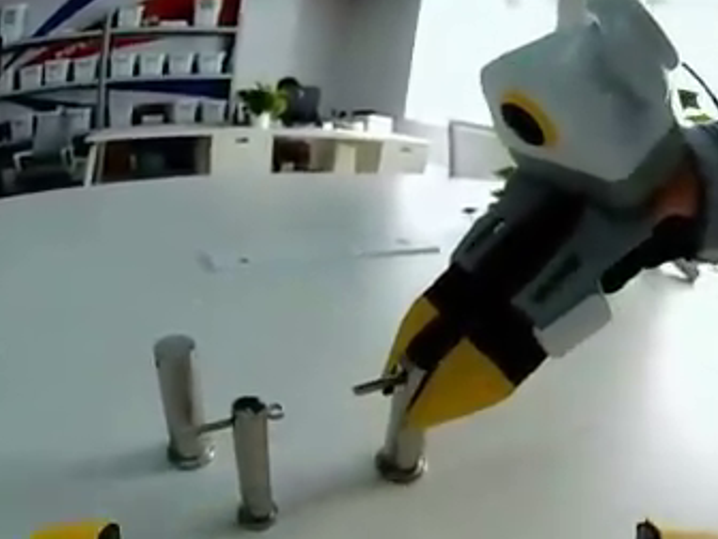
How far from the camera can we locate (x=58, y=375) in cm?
24.7

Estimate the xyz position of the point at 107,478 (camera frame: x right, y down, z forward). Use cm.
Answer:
(-12.4, 9.7, 17.9)

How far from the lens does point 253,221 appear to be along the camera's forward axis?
0.627 meters

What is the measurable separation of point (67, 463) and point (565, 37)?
0.293m

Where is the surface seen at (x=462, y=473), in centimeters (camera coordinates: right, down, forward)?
(5.4, 10.4, 21.3)

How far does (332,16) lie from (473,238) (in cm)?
566.0

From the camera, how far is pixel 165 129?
300.3 centimetres

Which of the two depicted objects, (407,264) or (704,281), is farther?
(704,281)

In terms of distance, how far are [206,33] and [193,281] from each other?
16.179 feet

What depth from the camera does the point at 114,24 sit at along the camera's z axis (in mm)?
3802

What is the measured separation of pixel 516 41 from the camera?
119.30 inches

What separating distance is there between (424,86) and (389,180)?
3351mm

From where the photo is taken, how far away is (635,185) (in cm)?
14.7

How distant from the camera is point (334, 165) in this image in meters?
3.591

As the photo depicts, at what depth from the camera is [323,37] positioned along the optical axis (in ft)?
16.311

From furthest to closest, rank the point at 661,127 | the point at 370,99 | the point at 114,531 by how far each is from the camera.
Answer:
the point at 370,99 > the point at 661,127 > the point at 114,531

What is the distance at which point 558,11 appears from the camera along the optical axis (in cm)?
247.8

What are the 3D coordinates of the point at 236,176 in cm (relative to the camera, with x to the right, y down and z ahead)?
(-27.4, -21.4, 98.3)

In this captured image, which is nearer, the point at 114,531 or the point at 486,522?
the point at 114,531

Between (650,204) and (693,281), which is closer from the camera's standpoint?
(650,204)

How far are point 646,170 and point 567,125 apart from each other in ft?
0.117

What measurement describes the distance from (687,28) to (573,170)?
2866 millimetres

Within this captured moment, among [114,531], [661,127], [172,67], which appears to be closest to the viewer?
[114,531]
